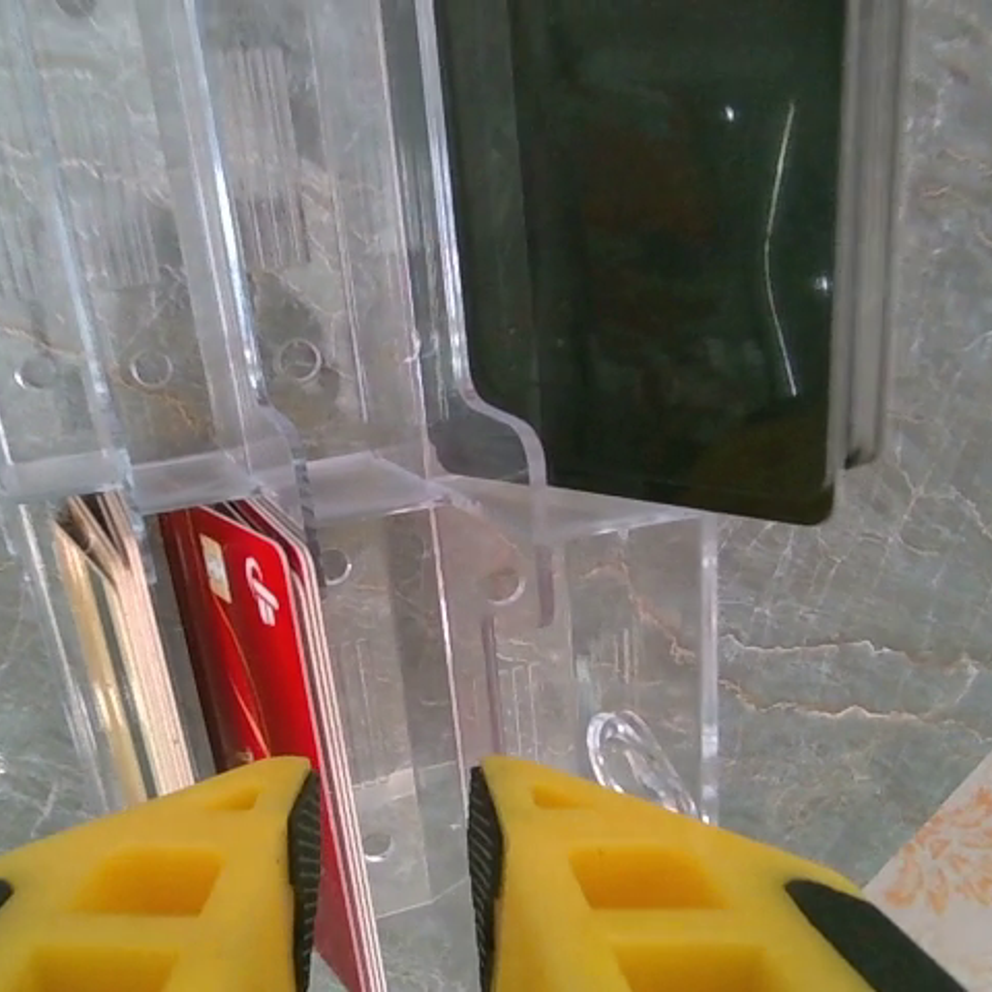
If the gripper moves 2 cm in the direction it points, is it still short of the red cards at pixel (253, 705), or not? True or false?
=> True.
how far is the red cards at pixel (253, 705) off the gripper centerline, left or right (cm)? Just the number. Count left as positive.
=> 2.4
